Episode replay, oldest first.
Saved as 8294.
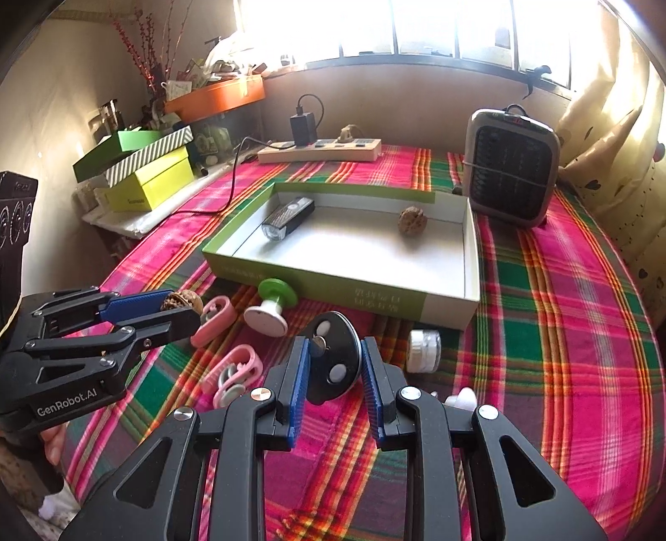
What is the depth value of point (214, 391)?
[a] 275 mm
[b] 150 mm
[b]
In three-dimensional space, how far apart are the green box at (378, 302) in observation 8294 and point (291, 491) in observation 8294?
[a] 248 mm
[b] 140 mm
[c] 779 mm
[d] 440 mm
[b]
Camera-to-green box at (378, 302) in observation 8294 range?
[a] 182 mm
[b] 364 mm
[a]
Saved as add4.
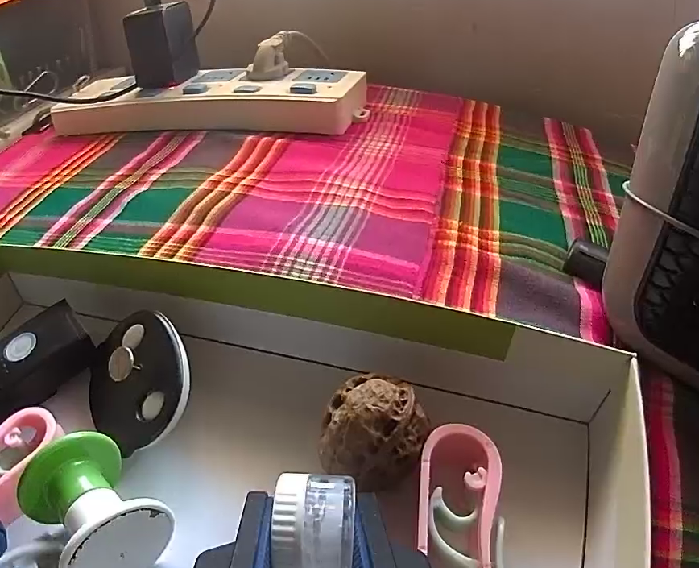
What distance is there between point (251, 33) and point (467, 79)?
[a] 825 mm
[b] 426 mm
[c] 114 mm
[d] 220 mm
[d]
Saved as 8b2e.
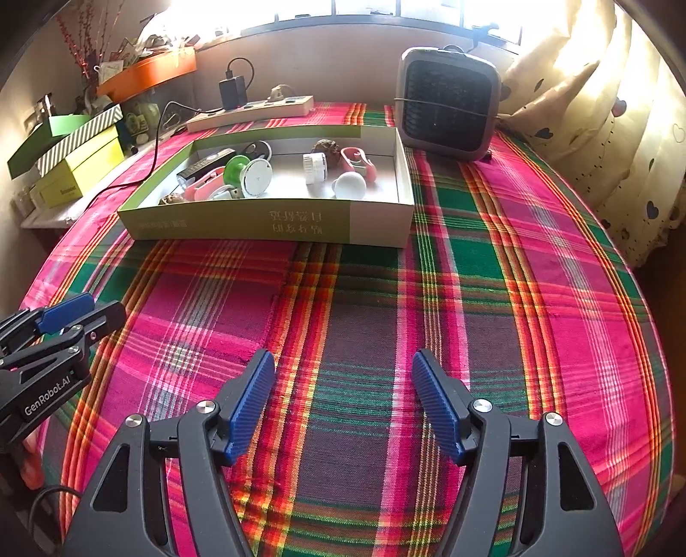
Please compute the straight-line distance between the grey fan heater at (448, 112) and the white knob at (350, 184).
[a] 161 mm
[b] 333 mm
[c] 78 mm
[a]
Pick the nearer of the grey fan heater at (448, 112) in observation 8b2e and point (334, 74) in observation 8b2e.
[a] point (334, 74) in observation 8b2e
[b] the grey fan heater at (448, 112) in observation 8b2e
[b]
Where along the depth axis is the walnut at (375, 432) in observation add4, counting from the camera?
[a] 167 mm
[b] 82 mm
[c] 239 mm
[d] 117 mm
[d]
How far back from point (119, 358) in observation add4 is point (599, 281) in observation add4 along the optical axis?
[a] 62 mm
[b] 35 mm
[a]
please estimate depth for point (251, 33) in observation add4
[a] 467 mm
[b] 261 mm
[a]
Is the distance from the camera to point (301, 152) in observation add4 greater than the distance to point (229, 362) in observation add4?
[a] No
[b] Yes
[b]
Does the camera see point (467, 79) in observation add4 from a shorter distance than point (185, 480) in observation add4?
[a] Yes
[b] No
[b]
